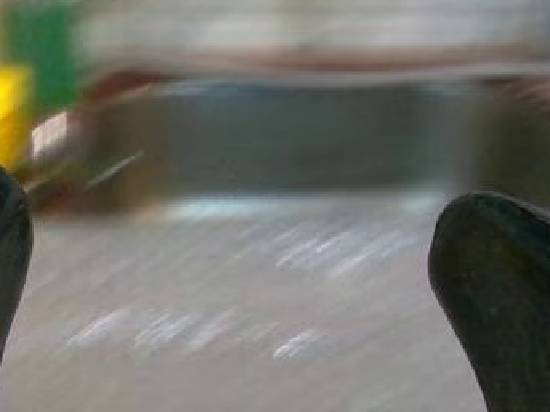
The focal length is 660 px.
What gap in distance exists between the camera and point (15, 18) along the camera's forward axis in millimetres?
463

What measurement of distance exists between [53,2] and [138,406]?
361 mm

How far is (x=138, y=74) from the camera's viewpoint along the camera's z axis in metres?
0.606

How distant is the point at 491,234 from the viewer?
96 mm

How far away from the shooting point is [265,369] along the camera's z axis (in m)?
0.227

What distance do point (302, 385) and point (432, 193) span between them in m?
0.501

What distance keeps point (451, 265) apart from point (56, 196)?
29.5 cm

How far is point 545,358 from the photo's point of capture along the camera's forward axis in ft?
0.268

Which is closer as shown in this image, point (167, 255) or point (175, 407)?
point (175, 407)

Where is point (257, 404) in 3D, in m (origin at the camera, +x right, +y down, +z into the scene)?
(-0.007, 0.064, 0.212)

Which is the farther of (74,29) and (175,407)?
(74,29)

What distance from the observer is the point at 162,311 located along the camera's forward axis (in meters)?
0.249

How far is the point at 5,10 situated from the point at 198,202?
26.8 cm

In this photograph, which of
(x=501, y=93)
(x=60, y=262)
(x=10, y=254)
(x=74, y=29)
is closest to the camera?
(x=10, y=254)

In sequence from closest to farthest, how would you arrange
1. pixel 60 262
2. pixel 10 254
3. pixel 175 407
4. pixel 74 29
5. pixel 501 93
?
1. pixel 10 254
2. pixel 175 407
3. pixel 60 262
4. pixel 74 29
5. pixel 501 93

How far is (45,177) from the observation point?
35.7 cm

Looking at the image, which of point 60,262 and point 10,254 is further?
point 60,262

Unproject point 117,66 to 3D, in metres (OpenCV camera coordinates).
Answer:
(-0.154, -0.137, 0.611)

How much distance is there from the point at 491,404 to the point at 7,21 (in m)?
0.470

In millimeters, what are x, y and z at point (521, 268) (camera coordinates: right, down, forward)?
(31, 8, 87)

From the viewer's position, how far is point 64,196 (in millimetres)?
364

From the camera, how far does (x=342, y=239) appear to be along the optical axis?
0.303 metres
